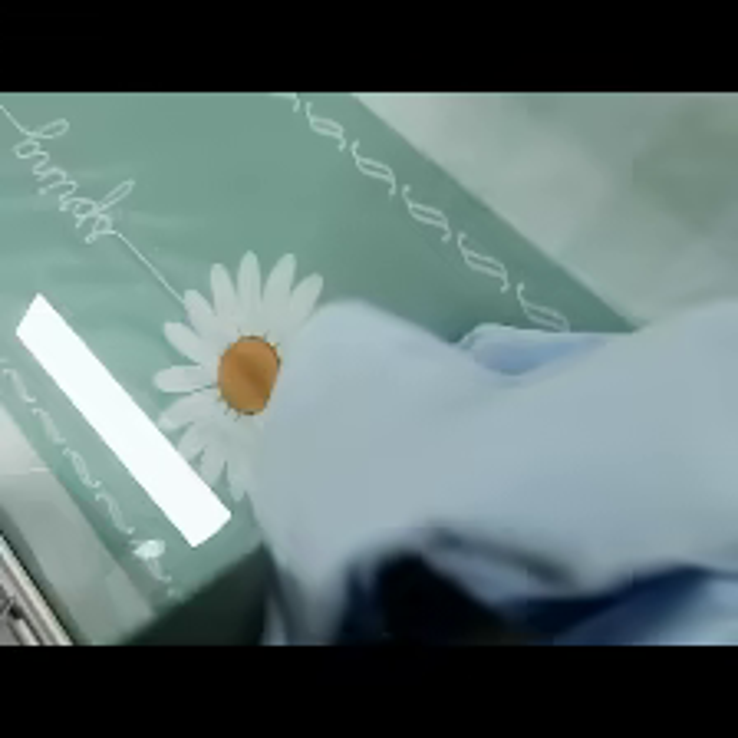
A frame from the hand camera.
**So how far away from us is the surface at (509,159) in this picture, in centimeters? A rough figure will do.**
30cm

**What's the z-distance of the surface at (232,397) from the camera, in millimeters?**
368mm

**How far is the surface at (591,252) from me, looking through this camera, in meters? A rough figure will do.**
0.28m

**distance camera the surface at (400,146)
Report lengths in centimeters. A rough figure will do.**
32cm

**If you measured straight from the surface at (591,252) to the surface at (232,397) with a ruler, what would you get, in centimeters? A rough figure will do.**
18cm

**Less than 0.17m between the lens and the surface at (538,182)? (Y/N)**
N

